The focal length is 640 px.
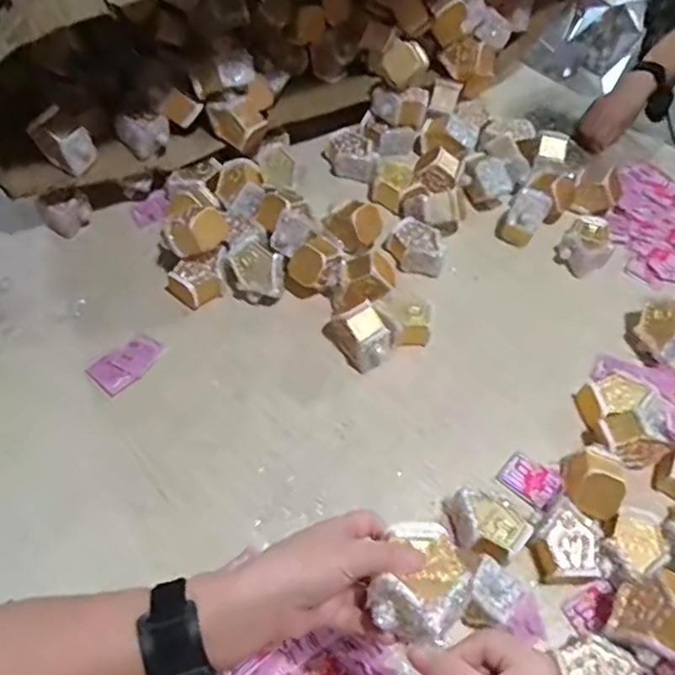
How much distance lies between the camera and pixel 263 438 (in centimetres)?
77.4

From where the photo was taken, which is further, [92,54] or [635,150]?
[635,150]

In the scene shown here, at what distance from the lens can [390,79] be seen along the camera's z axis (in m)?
0.966

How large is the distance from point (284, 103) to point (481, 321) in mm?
471

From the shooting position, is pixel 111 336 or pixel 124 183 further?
pixel 124 183

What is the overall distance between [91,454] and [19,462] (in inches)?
3.25

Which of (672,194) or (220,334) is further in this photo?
(672,194)

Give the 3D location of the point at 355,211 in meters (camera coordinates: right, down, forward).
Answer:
(0.025, -0.173, 0.876)

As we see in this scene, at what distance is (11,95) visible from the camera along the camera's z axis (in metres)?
0.728

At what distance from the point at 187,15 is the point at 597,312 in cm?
67.1

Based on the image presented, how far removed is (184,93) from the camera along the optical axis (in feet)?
2.867

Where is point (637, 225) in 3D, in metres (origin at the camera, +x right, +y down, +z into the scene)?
(0.460, -0.172, 0.977)

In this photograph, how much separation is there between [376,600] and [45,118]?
705 mm

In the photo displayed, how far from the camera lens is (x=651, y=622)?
1.918 ft

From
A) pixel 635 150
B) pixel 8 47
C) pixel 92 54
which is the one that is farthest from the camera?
pixel 635 150

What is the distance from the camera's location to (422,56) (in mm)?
974

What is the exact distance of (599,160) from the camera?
1049mm

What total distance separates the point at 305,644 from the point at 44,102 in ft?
2.257

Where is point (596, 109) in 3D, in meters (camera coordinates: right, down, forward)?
(0.438, -0.385, 1.079)

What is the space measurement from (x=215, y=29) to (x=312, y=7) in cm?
15.6

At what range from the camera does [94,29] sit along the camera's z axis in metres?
0.727

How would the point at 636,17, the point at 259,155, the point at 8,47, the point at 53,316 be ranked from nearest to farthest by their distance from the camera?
the point at 8,47, the point at 53,316, the point at 259,155, the point at 636,17

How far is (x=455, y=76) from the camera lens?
1062 mm
